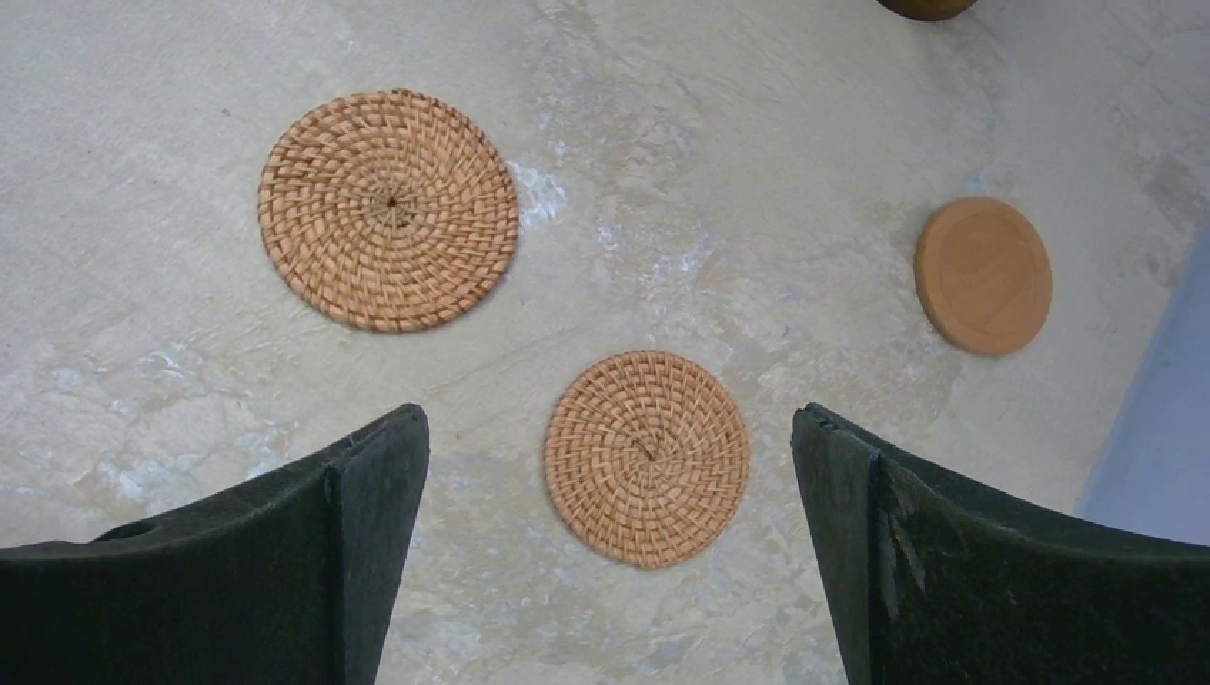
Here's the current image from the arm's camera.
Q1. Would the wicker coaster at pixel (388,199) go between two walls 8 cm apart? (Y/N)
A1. N

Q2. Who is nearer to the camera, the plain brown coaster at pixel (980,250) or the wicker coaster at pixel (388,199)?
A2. The wicker coaster

